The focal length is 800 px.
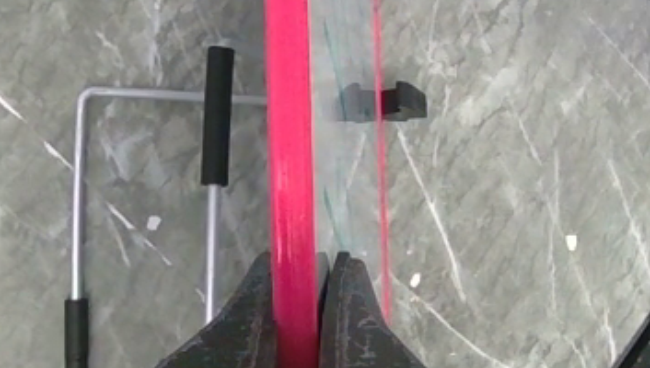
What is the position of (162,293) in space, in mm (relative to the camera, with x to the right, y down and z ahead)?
(-76, 52, 379)

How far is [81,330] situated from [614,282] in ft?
1.010

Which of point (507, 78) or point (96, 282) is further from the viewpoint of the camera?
point (507, 78)

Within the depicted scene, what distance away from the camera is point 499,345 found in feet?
1.461

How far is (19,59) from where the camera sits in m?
0.363

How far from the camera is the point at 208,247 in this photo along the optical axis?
38.6cm

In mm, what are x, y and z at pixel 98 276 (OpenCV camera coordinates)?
(-104, 43, 370)

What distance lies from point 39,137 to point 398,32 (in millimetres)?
195

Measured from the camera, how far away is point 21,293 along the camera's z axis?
0.357 meters

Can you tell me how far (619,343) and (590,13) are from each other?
203 millimetres

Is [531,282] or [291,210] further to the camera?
[531,282]

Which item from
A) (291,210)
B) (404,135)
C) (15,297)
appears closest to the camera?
(291,210)

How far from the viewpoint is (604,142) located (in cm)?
48.3

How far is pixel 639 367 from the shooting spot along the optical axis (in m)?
0.478

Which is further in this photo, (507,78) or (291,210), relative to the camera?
(507,78)

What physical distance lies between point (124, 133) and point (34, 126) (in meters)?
0.040

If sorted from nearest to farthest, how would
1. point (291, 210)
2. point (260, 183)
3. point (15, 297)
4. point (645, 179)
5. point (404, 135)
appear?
point (291, 210), point (15, 297), point (260, 183), point (404, 135), point (645, 179)

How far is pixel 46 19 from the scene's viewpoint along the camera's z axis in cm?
36.9

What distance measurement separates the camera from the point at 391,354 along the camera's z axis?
95 millimetres

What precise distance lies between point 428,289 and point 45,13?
0.237 meters

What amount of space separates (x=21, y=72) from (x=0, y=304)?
4.10 inches

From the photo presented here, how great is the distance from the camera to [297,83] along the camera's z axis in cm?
11.1

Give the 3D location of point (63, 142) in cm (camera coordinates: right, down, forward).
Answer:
(-12.0, -1.9, 36.8)
